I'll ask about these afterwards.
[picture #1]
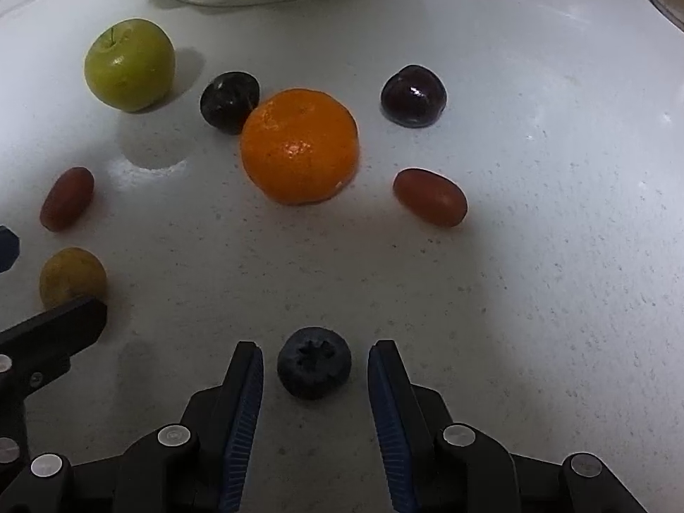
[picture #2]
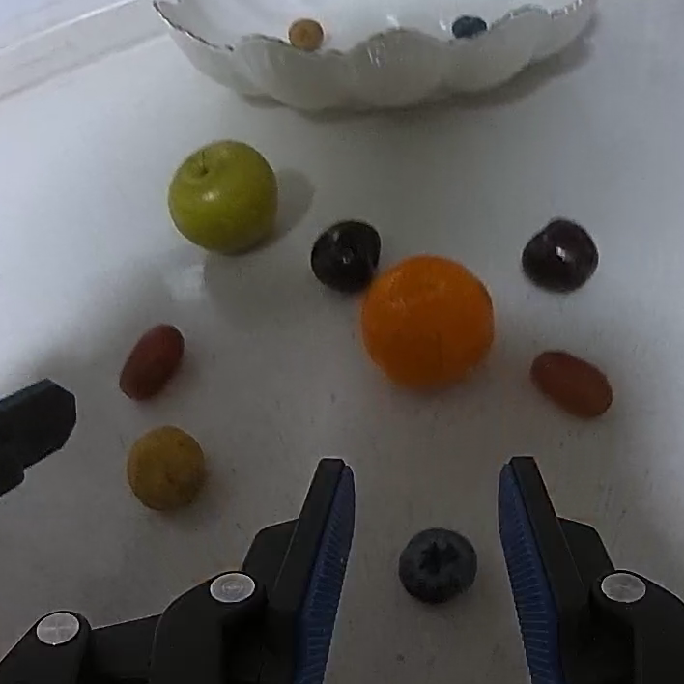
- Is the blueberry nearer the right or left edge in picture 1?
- left
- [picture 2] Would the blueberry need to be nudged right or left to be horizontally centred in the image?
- left
